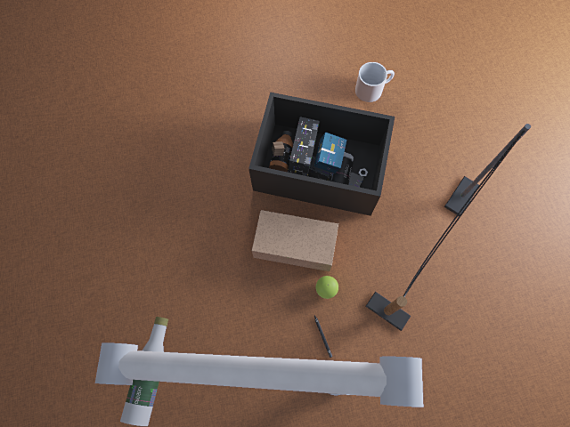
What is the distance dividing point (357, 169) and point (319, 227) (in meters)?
0.270

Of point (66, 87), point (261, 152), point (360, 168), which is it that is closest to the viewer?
point (261, 152)

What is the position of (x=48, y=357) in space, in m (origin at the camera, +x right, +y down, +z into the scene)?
(-0.673, 0.410, 1.369)

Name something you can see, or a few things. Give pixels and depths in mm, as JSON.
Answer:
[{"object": "bottle", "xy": [142, 389], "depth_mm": 1047}, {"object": "box", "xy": [303, 146], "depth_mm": 1426}, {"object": "mug", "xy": [372, 77], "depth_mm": 1645}]

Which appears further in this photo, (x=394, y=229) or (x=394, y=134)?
(x=394, y=134)

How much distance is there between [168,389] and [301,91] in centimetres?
103.4

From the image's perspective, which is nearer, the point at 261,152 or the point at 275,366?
the point at 275,366

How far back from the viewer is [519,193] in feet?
4.986

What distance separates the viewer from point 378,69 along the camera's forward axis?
1.592 m

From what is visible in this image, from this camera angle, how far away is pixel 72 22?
5.749 ft

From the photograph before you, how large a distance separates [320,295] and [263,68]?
2.687 feet

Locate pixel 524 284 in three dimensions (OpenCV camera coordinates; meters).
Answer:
(0.709, 0.210, 1.426)

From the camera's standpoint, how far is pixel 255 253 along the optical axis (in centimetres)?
140.9

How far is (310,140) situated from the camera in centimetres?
143.7

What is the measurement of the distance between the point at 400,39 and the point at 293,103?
0.546 metres

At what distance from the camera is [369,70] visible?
1.610 m

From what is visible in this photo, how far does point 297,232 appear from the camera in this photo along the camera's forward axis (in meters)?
1.396

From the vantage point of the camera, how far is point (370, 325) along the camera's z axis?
139.0 cm
